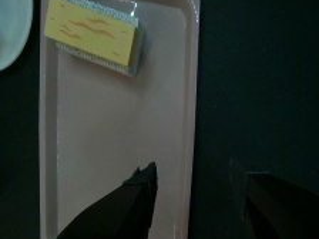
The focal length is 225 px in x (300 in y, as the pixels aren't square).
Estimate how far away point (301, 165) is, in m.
0.231
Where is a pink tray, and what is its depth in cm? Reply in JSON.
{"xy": [123, 134], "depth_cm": 23.5}
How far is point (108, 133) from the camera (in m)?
0.236
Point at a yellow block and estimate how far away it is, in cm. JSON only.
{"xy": [94, 33], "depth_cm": 19.5}
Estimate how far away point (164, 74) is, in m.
0.231
